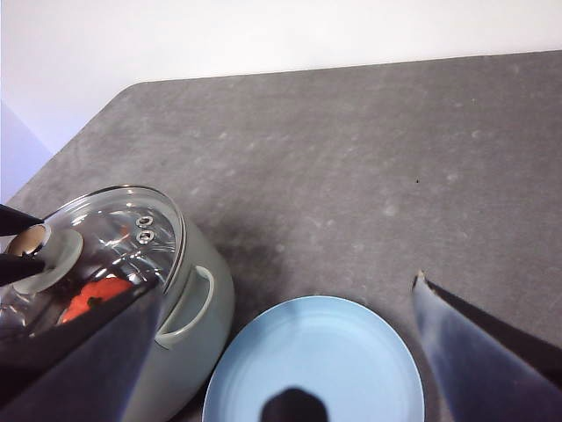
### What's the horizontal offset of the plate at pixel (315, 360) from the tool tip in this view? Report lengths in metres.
right by 0.028 metres

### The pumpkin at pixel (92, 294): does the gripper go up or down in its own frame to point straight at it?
down

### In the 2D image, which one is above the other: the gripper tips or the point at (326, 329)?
the gripper tips

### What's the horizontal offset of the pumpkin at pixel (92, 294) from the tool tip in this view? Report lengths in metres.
left by 0.196 metres

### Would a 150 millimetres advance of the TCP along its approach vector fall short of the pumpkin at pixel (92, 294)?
yes

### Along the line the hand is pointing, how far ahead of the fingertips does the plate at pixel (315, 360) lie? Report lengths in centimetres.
around 19.6 centimetres

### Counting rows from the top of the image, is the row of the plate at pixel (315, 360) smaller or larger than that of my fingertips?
larger

